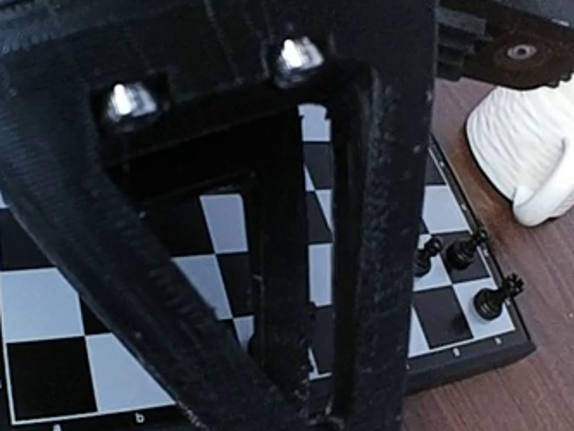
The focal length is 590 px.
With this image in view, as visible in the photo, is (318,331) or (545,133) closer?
(318,331)

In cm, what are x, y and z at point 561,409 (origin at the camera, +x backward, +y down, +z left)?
(-30.8, 11.2, -16.4)

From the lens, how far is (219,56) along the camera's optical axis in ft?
0.210

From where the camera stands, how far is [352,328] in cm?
7.8

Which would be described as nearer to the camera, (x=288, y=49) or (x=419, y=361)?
(x=288, y=49)

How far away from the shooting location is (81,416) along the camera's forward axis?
0.652ft

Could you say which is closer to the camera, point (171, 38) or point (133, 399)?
point (171, 38)

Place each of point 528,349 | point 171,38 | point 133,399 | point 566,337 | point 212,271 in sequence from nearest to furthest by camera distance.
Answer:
point 171,38
point 133,399
point 212,271
point 528,349
point 566,337

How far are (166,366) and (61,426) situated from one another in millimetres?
155

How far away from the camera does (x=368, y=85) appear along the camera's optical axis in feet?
0.240

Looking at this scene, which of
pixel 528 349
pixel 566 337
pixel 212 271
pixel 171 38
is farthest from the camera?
pixel 566 337

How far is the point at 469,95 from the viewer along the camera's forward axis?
1.471ft

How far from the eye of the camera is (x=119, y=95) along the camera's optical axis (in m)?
0.061

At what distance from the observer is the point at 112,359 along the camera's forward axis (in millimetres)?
216

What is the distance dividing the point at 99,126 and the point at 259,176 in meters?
0.056

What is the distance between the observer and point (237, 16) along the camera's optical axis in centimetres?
6.3

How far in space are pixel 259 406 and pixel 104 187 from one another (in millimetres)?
34

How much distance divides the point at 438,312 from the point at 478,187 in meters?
0.129

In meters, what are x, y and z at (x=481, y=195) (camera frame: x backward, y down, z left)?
(-0.383, -0.013, -0.132)

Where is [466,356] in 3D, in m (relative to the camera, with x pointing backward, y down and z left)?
(-0.282, 0.070, -0.092)

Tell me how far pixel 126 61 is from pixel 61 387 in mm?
177

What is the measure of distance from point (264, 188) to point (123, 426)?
0.133m

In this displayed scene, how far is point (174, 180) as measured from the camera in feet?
0.361
